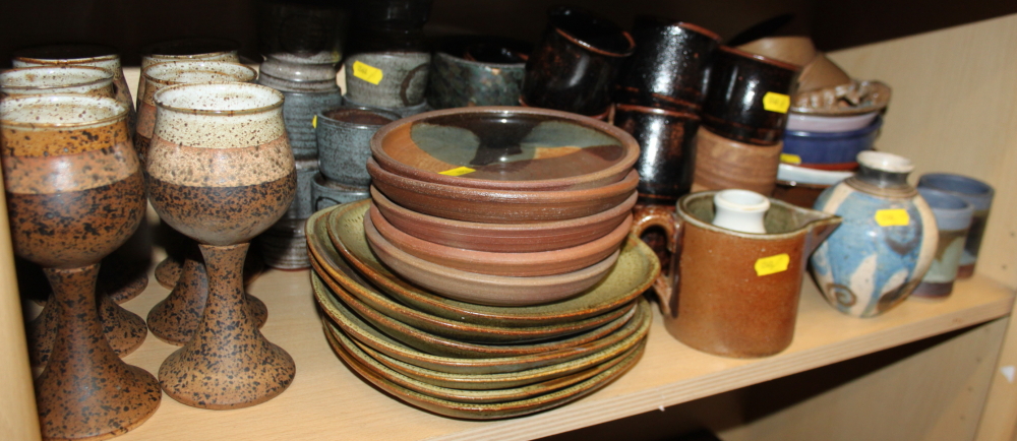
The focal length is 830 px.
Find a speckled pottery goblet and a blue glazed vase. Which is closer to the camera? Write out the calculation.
Speckled pottery goblet: at (223, 213), depth ≈ 39.7 cm
Blue glazed vase: at (874, 237), depth ≈ 57.5 cm
Compare the depths: 39.7 < 57.5
Closer: speckled pottery goblet
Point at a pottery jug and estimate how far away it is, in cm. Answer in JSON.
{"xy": [734, 274], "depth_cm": 51.0}
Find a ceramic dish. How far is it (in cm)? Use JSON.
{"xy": [461, 363], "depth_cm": 42.6}
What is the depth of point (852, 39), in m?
0.77
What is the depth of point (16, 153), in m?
0.35
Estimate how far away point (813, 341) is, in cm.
56.5
